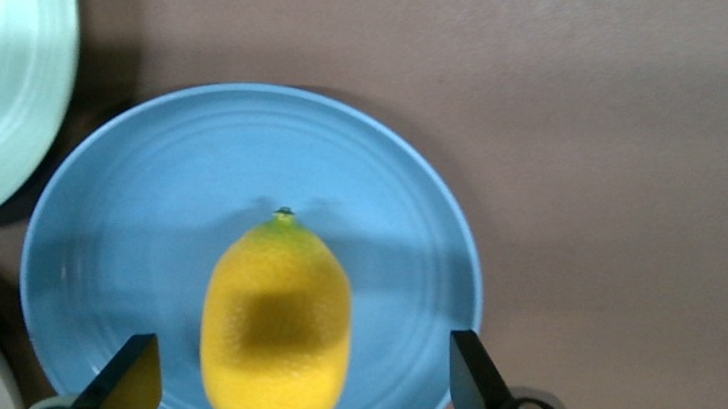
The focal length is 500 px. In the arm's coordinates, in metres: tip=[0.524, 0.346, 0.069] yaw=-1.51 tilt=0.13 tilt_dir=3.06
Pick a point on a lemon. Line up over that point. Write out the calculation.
Lemon: at (276, 329)
Spot straight below the gripper: (308, 318)
Offset right in the picture: about -0.011 m
Offset up in the picture: about -0.002 m
Picture right, in the arm's axes = (cos(yaw), sin(yaw)) = (cos(-1.51), sin(-1.51)) = (0.061, -0.998)
Picture up, in the arm's axes = (-sin(yaw), cos(yaw)) = (0.998, 0.061)
Move = offset right * picture right + offset up * picture up = -0.011 * (0.061, -0.998) + (-0.002) * (0.998, 0.061) = (-0.003, 0.011) m
Goal = tip + move = (0.524, 0.346) + (-0.003, 0.011) = (0.521, 0.357) m
Length of the move = sqrt((-0.003)^2 + 0.011^2) = 0.011 m
Lined up before moving (within 0.02 m)? 0.011 < 0.02, so yes
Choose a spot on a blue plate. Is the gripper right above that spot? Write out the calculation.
Blue plate: at (119, 233)
Spot straight below the gripper: (308, 318)
Offset right in the picture: about -0.086 m
Offset up in the picture: about 0.014 m
Picture right, in the arm's axes = (cos(yaw), sin(yaw)) = (cos(-1.51), sin(-1.51)) = (0.061, -0.998)
Picture up, in the arm's axes = (-sin(yaw), cos(yaw)) = (0.998, 0.061)
Move = offset right * picture right + offset up * picture up = -0.086 * (0.061, -0.998) + 0.014 * (0.998, 0.061) = (0.009, 0.087) m
Goal = tip + move = (0.524, 0.346) + (0.009, 0.087) = (0.533, 0.433) m
Length of the move = sqrt(0.009^2 + 0.087^2) = 0.087 m
Lined up (within 0.02 m)? 0.087 >= 0.02, so no
